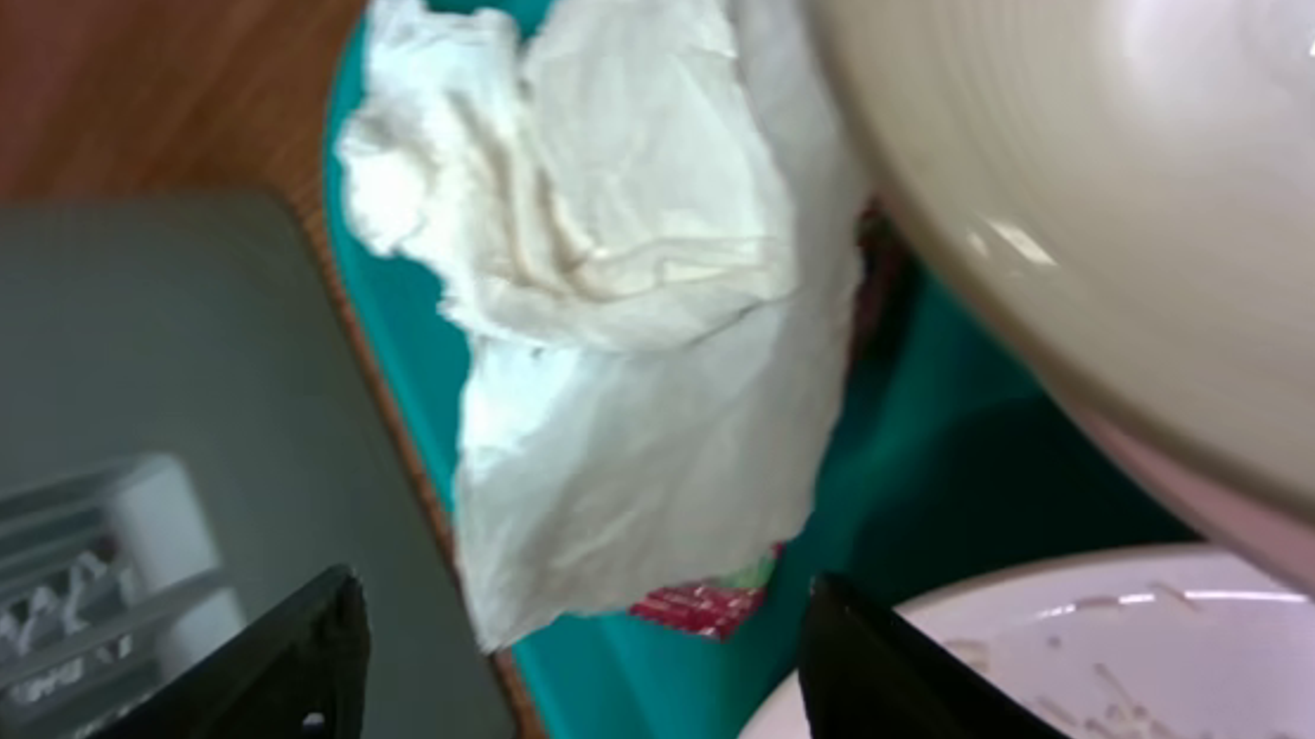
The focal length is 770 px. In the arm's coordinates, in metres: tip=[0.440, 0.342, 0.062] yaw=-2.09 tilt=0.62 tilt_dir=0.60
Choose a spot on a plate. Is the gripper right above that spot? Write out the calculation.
Plate: at (1169, 654)
Going straight down, the gripper lands at: (643, 558)
Error right in the picture ≈ 0.064 m
Error up in the picture ≈ -0.011 m
Picture right, in the arm's axes = (cos(yaw), sin(yaw)) = (cos(-2.09), sin(-2.09)) = (-0.496, -0.868)
Picture up, in the arm's axes = (-sin(yaw), cos(yaw)) = (0.868, -0.496)
Move = error right × picture right + error up × picture up = 0.064 × (-0.496, -0.868) + (-0.011) × (0.868, -0.496) = (-0.041, -0.050) m
New position = tip + move = (0.440, 0.342) + (-0.041, -0.050) = (0.399, 0.292) m
Distance to move = √((-0.041)² + (-0.050)²) = 0.065 m
Lined up (within 0.02 m)? 0.065 ≥ 0.02, so no
